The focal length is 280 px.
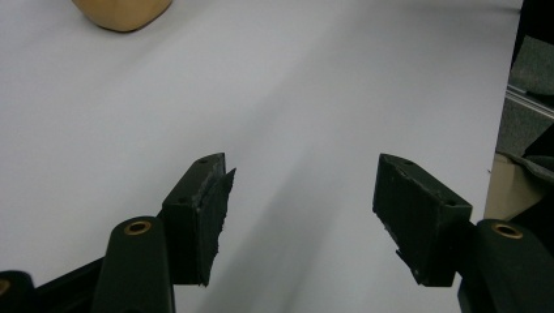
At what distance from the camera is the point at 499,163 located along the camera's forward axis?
33.1 centimetres

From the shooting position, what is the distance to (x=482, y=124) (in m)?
0.24

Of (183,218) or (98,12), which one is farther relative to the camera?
(98,12)

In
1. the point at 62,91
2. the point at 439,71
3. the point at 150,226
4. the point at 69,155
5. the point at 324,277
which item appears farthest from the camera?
the point at 439,71

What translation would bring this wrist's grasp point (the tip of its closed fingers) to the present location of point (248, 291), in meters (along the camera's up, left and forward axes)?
(-0.068, 0.025, 0.045)

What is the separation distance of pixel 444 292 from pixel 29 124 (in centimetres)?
29.3

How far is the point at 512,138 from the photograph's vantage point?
3.268ft

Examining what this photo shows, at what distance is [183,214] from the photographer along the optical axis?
0.228 feet

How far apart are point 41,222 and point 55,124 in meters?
0.07

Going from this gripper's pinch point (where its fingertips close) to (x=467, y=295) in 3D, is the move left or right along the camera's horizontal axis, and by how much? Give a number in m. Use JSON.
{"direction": "right", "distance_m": 0.035}

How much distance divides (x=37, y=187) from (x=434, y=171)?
0.27 metres

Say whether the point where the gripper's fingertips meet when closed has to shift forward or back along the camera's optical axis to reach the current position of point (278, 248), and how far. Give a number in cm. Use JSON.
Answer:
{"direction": "forward", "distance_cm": 5.9}

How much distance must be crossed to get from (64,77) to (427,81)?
0.30 meters

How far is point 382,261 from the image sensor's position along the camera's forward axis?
0.572 feet

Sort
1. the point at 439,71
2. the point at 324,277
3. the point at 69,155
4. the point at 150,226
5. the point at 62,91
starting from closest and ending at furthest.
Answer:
1. the point at 150,226
2. the point at 324,277
3. the point at 69,155
4. the point at 62,91
5. the point at 439,71

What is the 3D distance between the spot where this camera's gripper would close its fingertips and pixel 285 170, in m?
0.09

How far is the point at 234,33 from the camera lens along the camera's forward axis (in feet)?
0.85

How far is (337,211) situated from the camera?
18.7 centimetres

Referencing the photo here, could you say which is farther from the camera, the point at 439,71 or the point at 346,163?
the point at 439,71

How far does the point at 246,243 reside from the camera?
17.2 cm

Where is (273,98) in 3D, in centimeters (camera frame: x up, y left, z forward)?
(4.7, 0.3, 22.8)

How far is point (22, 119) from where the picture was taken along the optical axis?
19.7cm

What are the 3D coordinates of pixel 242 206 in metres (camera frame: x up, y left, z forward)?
(-0.032, 0.022, 0.182)

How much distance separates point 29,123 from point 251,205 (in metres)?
0.17

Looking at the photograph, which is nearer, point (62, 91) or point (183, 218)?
point (183, 218)

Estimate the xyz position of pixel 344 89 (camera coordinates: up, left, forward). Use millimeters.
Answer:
(58, -57, 241)

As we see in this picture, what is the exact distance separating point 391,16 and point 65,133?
31.7 centimetres
